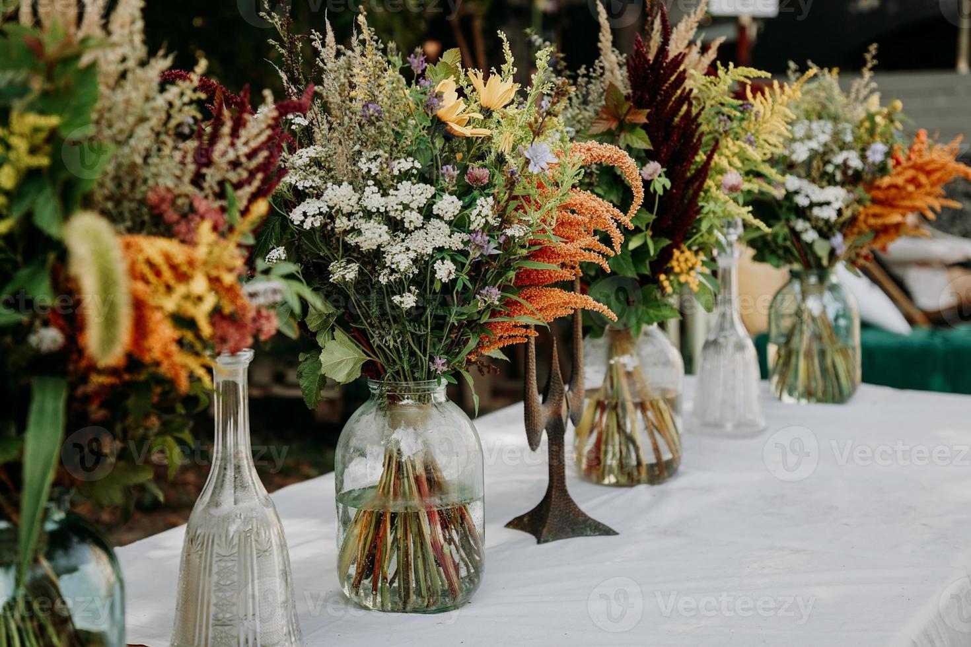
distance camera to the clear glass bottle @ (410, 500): 4.5 ft
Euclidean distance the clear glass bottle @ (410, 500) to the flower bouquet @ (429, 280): 0.7 ft
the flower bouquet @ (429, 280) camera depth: 4.5 ft
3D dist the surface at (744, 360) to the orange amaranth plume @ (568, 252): 2.5 ft
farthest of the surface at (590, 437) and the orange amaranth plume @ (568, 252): the surface at (590, 437)
